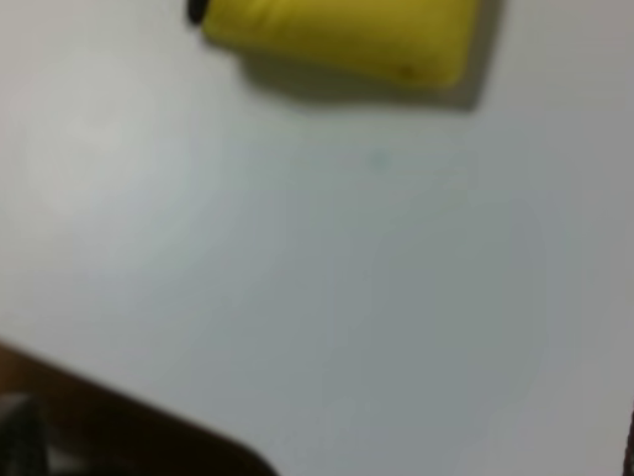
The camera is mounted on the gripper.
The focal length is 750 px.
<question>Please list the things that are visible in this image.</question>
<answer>A yellow object with a black part at one end, a pale surface, and dark brown and black areas at the lower left are visible.</answer>
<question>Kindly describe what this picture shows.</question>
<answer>The picture shows a blurry close view of a pale, smooth surface with a yellow object lying at the top and a dark, curved edge at the lower left.</answer>
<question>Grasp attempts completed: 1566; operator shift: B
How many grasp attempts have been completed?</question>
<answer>1566 grasp attempts</answer>
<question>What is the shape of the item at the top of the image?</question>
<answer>The visible part is roughly rectangular with rounded corners.</answer>
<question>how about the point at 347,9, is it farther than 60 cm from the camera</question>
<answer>no</answer>
